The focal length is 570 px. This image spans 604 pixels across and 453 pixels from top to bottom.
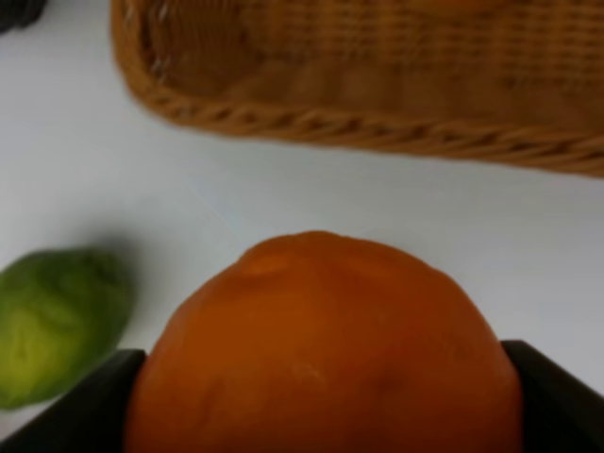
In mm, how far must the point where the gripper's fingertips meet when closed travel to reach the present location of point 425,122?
124

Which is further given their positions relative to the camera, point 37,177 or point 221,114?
point 37,177

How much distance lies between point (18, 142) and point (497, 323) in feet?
0.86

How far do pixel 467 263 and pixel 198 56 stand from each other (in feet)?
0.52

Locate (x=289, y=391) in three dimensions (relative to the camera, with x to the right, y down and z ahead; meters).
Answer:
(-0.002, 0.024, 0.086)

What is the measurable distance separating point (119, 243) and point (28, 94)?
3.54 inches

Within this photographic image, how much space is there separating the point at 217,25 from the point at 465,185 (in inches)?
5.40

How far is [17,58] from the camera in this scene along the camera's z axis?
296 millimetres

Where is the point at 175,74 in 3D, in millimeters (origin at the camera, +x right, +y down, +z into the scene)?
(-49, -61, 223)

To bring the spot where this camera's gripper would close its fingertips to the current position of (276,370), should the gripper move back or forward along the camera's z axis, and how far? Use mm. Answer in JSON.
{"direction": "back", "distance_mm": 33}

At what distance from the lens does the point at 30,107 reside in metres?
0.30

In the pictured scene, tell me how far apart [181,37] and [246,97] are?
3.8cm

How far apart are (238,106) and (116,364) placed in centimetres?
12.6

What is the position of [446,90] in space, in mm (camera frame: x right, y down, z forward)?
(64, -61, 250)

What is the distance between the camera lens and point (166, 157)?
0.956 ft

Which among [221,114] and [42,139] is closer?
[221,114]

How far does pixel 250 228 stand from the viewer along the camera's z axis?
29.0 centimetres

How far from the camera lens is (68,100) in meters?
0.29

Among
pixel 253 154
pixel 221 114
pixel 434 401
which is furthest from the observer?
pixel 253 154

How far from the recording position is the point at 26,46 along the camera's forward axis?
29.5 centimetres

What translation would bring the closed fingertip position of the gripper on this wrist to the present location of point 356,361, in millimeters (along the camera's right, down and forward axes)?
(4, -11, -32)

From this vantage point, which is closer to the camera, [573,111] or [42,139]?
[573,111]

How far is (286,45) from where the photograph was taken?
0.892 ft

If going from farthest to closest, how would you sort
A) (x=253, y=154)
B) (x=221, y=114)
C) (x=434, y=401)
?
1. (x=253, y=154)
2. (x=221, y=114)
3. (x=434, y=401)

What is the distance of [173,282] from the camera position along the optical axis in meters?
0.30

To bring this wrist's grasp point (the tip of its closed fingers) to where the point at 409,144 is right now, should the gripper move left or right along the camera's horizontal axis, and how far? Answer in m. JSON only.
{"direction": "right", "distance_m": 0.036}

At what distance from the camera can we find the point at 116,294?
0.893ft
